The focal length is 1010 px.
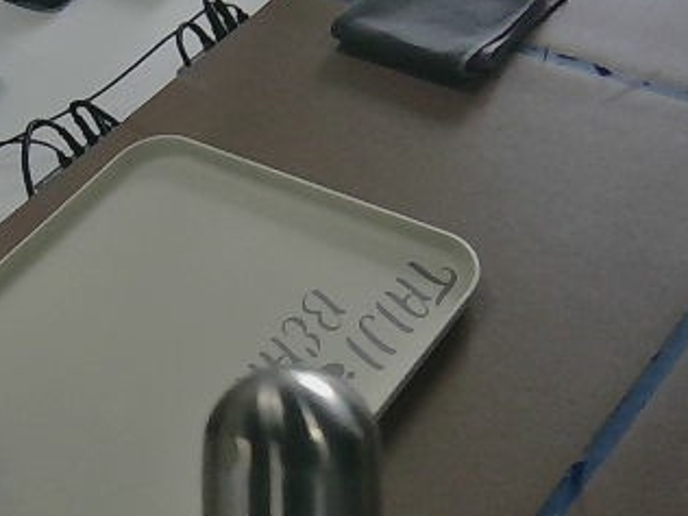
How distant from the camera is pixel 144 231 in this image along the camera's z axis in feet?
2.03

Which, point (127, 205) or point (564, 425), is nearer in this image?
point (564, 425)

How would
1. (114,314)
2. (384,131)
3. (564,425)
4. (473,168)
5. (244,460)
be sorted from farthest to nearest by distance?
(384,131) → (473,168) → (114,314) → (564,425) → (244,460)

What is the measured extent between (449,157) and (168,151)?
0.590 feet

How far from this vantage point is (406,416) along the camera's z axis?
1.619 ft

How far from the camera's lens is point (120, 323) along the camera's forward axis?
56.8 centimetres

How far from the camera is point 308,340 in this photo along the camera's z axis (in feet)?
1.76

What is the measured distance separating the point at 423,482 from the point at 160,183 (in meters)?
0.28

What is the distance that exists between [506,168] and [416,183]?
0.05 m

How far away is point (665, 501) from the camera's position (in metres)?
0.45

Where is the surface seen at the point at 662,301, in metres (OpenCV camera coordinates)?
(0.156, 0.022, 0.523)

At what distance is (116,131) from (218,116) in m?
0.07

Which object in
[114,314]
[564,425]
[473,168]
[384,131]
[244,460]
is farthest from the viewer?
[384,131]

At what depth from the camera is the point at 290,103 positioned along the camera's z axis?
2.277 feet

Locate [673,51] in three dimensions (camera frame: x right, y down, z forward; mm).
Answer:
(201, -127, 654)

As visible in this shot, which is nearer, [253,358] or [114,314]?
[253,358]

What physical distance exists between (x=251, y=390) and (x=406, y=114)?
1.857 ft

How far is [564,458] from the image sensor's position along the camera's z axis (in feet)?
1.53

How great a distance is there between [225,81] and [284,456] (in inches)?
25.29

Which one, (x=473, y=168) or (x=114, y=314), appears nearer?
(x=114, y=314)

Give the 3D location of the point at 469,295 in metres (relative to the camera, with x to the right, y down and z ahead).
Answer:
(0.063, 0.019, 0.530)

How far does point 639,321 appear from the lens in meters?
0.52

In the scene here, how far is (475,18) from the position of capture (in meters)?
0.68
